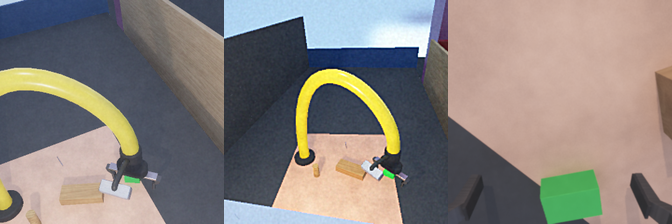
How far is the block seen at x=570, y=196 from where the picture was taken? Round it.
About 14 centimeters.

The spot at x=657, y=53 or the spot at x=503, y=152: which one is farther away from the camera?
The spot at x=503, y=152.

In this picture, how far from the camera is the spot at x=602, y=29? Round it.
About 12 centimeters.

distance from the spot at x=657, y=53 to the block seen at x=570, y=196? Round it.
About 11 centimeters.

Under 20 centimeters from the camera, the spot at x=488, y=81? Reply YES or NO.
YES.

